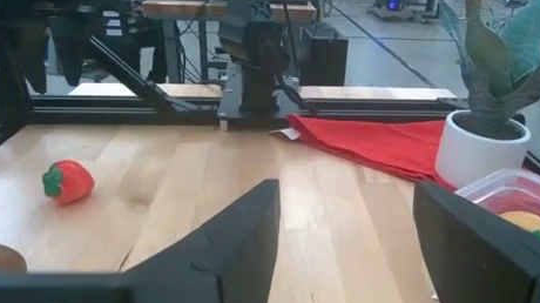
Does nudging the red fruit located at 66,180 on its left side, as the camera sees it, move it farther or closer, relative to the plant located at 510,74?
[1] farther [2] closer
[2]
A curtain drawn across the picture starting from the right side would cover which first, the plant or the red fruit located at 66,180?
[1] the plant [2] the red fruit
[1]
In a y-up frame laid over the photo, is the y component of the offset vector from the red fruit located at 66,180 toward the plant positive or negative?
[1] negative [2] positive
[2]
